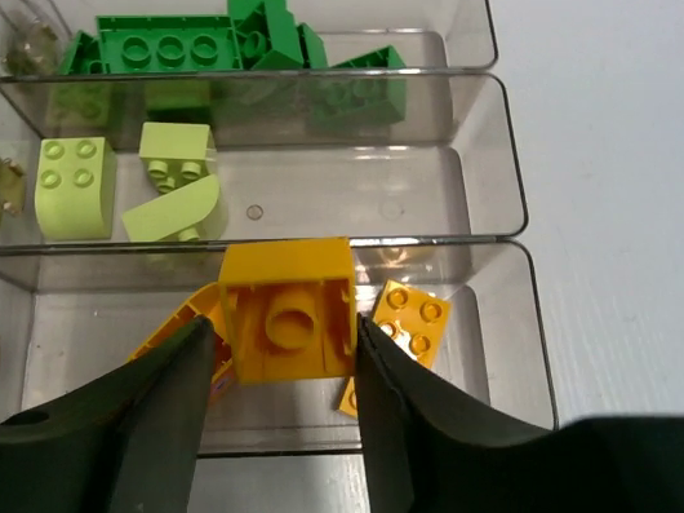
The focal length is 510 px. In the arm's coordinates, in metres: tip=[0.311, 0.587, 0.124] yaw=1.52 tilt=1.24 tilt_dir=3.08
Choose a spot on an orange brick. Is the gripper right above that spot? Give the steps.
Orange brick: at (288, 304)
Going straight down, the gripper lands at: (282, 328)
Error right in the image ≈ 0.002 m
Error up in the image ≈ -0.001 m
Image right, in the arm's axes = (cos(yaw), sin(yaw)) = (cos(1.52), sin(1.52)) = (0.051, 0.999)
Image up, in the arm's axes = (-sin(yaw), cos(yaw)) = (-0.999, 0.051)
Move = error right * image right + error up * image up = 0.002 * (0.051, 0.999) + (-0.001) * (-0.999, 0.051) = (0.001, 0.002) m
Target = tip + move = (0.311, 0.587) + (0.001, 0.002) = (0.312, 0.589) m
Length of the move = sqrt(0.001^2 + 0.002^2) = 0.002 m
Lined up (within 0.02 m)? 0.002 < 0.02, so yes
